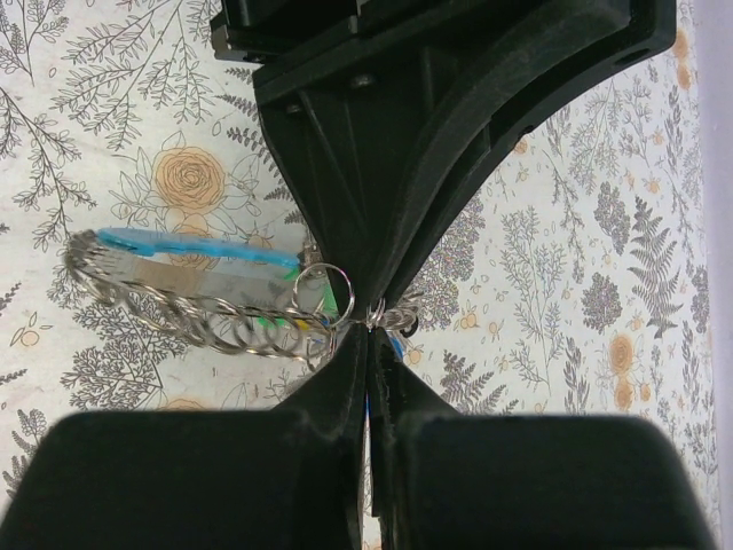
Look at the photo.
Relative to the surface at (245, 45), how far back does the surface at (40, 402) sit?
about 10.3 cm
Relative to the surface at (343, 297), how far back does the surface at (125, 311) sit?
about 8.9 cm
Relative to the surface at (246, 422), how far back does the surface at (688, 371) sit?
about 47.2 cm
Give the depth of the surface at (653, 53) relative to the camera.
about 10.5 cm
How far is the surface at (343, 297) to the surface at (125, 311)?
about 15.2 cm
